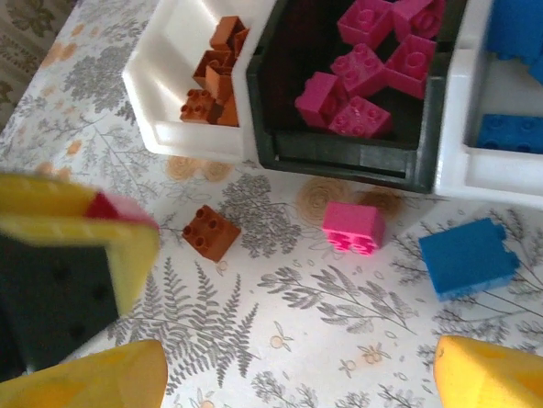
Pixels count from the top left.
Q1. Which way along the image's horizontal axis does the magenta brick at [408, 63] need to go to meet the orange-brown lego at [208, 233]? Reply with left or right.
A1. left

Q2. If only the pink lego at [360, 68] can move, must it move right to line up with the gripper?
A2. no

Q3. Which direction should the gripper move sideways to line up with the blue lego at [468, 259]?
A3. right

Q4. Does a forward translation of 10 cm carry the gripper's fingertips past the point level with the pink lego at [360, 68]?
A4. no

